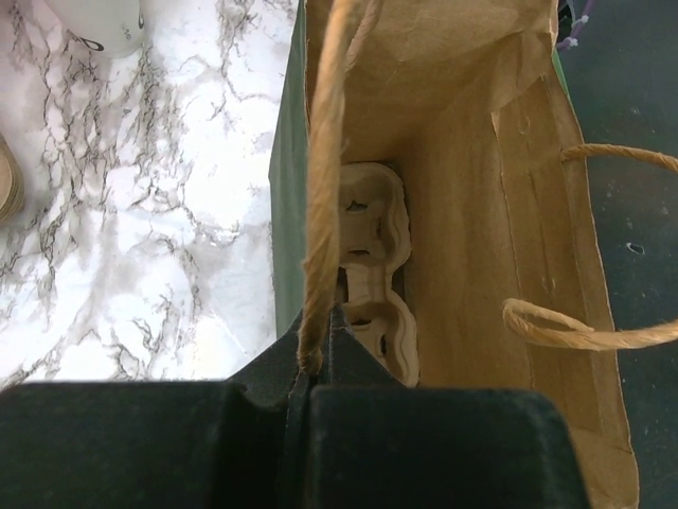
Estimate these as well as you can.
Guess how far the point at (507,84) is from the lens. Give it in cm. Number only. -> 20.6
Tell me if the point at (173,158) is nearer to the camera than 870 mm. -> yes
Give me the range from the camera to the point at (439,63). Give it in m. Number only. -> 0.219
